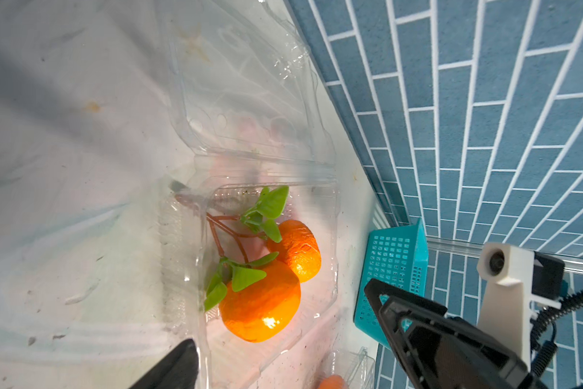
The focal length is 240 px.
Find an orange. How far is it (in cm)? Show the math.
Location: (258, 309)
Opposite edges: (252, 284), (277, 333)
Apparent span = sqrt((277 - 252)^2 + (333 - 284)^2) = 55 px
Actual span: about 3.8 cm
Depth = focal length * actual span / apparent span = 240 * 3.8 / 55 = 16.6 cm
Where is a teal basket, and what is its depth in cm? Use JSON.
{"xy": [397, 247], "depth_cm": 50.3}
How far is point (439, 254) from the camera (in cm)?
82.9
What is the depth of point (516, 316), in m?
0.161
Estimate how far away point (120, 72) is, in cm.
13.6
